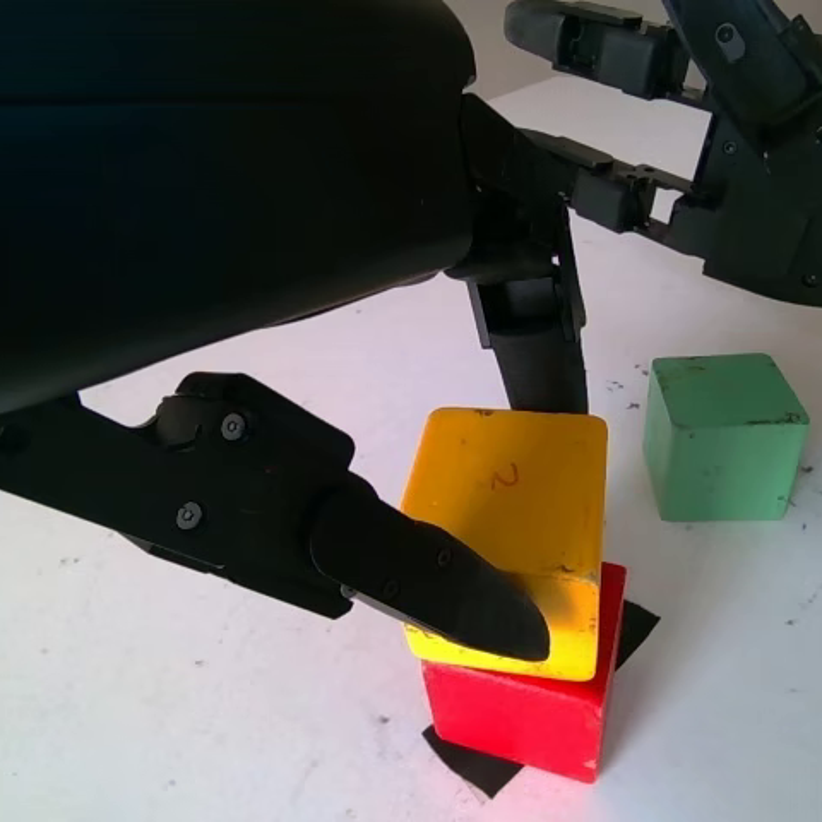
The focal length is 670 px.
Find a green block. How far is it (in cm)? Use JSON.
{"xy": [728, 423], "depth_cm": 24.1}
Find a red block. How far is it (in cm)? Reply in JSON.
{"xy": [542, 723], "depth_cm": 18.2}
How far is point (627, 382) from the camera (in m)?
0.346
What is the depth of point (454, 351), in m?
0.382
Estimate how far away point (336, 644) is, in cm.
24.5
